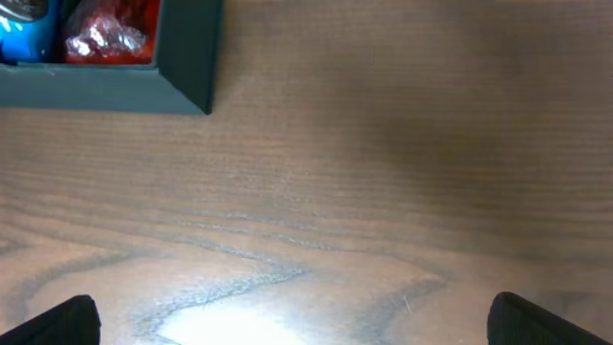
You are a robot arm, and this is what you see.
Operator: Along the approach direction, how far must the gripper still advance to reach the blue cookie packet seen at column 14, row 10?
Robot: roughly 16.1cm
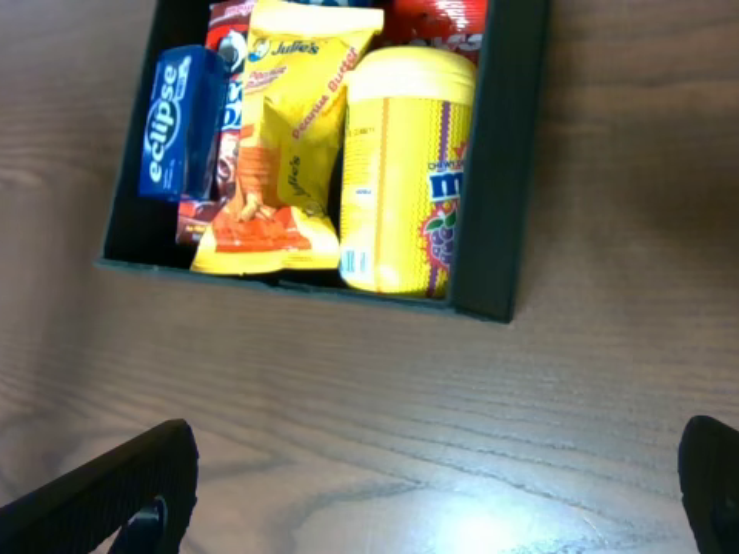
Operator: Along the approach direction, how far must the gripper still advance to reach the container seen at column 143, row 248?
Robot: roughly 17.8cm
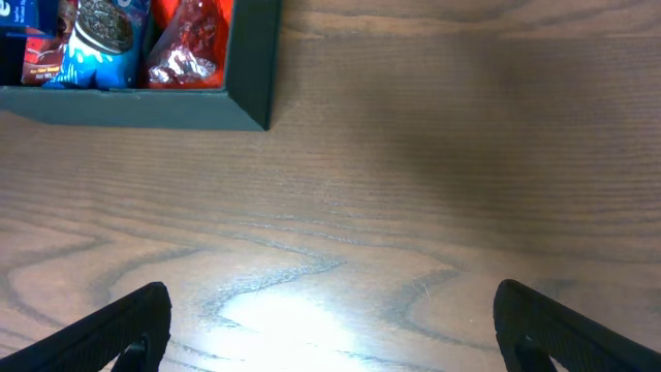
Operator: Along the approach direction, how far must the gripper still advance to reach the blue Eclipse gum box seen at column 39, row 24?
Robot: roughly 19.0cm
